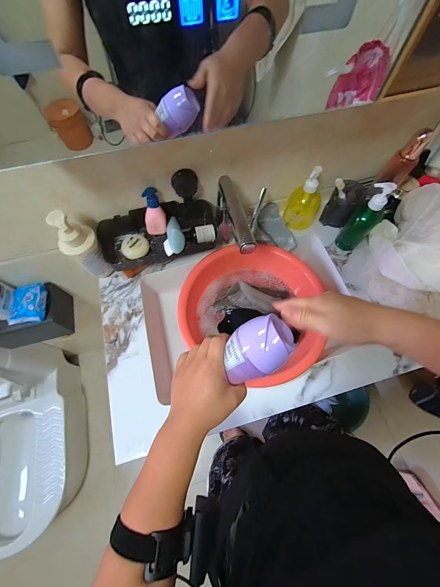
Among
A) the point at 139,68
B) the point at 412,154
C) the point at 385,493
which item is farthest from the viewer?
the point at 139,68

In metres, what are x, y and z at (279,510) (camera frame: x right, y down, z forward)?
(0.075, 0.277, 0.308)

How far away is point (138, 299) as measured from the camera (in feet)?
2.017

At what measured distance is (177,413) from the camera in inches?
11.56

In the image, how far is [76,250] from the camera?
1.726 ft

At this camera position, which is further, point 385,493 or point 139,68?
point 139,68

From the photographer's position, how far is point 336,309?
272mm

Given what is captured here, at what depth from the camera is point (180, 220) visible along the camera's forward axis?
0.622m

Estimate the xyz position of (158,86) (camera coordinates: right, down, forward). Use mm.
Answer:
(-177, -595, 695)

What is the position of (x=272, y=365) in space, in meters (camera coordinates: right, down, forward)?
(0.065, 0.090, 0.300)

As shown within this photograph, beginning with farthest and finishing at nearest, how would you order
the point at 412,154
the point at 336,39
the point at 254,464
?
the point at 336,39, the point at 412,154, the point at 254,464

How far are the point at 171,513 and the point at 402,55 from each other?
602mm

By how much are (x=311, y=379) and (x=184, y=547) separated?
0.376 m

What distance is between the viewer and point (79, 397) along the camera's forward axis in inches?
49.84

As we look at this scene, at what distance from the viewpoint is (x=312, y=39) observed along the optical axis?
44.19 inches

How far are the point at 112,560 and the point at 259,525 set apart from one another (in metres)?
0.169

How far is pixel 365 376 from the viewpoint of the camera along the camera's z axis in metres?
0.532

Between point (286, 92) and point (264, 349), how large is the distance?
5.626 ft

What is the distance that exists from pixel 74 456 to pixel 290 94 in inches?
87.58

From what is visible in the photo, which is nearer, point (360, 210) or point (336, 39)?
point (360, 210)

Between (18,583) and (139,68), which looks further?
(18,583)

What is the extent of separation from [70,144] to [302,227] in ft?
8.376

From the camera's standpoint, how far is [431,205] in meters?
0.547
